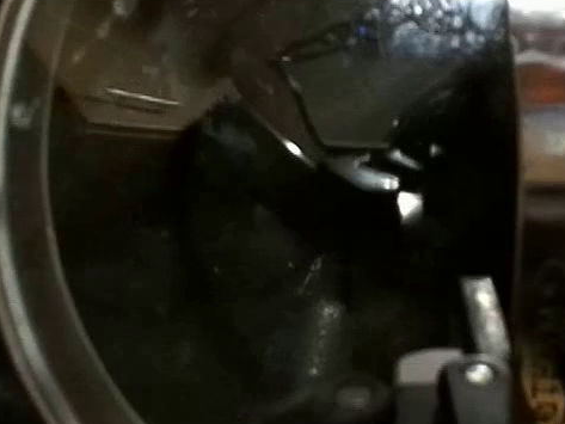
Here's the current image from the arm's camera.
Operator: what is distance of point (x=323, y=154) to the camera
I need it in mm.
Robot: around 208 millimeters
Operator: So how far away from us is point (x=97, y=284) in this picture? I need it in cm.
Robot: around 21.1 centimeters
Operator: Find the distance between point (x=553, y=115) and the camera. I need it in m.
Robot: around 0.150 meters
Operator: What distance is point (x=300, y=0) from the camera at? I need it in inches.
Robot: around 8.0 inches
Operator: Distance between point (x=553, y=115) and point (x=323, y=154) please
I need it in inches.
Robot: around 2.7 inches
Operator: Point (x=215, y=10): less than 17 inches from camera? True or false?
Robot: true
